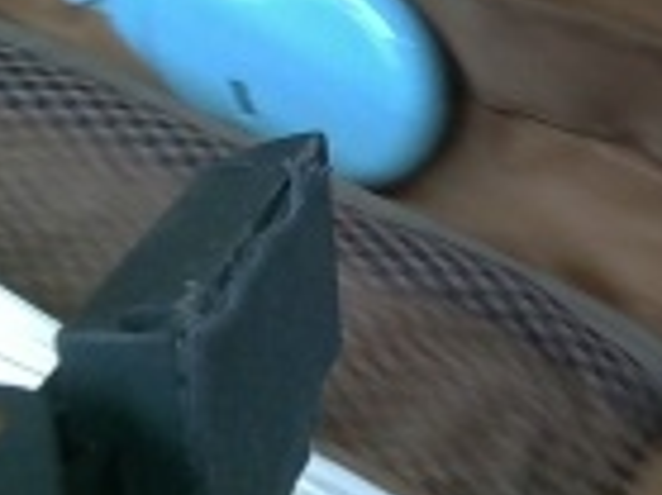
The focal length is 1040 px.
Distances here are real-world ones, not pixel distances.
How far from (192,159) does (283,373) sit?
0.359ft

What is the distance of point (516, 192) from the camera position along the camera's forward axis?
0.768 ft

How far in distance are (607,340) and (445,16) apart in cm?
7.3

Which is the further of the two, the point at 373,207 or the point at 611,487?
the point at 373,207

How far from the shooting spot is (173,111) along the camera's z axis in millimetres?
193

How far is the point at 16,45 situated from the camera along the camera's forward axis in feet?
0.645

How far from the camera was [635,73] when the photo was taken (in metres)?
0.183

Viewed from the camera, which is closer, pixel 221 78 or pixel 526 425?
pixel 526 425

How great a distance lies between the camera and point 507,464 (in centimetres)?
16.4

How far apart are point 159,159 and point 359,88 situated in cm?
4.4

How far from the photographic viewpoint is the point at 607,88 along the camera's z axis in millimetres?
192

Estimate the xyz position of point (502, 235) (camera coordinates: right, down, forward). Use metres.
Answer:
(0.039, -0.002, 0.233)

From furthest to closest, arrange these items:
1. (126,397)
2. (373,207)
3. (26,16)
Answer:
1. (26,16)
2. (373,207)
3. (126,397)

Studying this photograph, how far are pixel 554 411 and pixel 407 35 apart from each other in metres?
0.080

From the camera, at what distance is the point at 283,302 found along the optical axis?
85 millimetres

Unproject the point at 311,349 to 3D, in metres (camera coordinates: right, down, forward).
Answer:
(-0.001, 0.009, 0.092)

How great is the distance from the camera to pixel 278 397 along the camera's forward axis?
8.5cm
